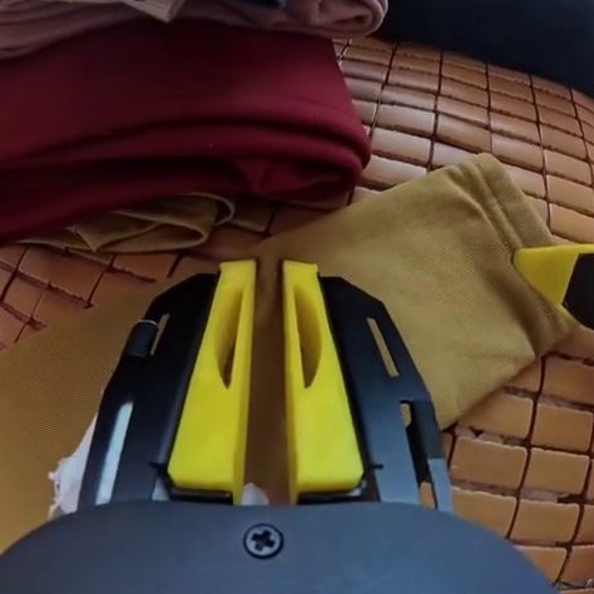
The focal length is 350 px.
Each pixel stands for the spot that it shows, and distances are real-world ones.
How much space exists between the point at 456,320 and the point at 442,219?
4.9 centimetres

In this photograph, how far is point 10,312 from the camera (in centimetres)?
17.2

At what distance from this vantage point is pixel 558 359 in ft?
0.48

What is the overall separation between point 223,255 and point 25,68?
0.14 m

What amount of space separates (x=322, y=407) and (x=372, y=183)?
139mm

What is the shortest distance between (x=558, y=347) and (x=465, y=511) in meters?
0.09

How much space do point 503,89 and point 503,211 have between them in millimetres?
133

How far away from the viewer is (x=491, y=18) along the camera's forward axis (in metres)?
0.19

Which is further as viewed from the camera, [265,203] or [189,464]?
[265,203]

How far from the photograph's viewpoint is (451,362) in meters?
0.14

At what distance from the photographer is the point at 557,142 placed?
0.19m

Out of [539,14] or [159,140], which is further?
[539,14]

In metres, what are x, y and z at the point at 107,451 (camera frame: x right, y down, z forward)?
(-0.039, 0.033, 0.063)

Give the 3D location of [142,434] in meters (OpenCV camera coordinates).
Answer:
(-0.032, 0.029, 0.067)

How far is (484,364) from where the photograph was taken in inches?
5.62

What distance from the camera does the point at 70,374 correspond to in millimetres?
152

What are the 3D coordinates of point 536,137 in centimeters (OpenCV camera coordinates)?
(16.5, -10.3, 19.1)

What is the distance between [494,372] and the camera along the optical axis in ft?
0.46

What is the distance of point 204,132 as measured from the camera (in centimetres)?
12.8

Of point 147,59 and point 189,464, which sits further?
point 147,59

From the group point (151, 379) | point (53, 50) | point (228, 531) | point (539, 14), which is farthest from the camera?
point (539, 14)

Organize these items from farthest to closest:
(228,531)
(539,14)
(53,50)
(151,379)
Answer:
1. (539,14)
2. (53,50)
3. (151,379)
4. (228,531)

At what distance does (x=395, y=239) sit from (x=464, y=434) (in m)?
0.10
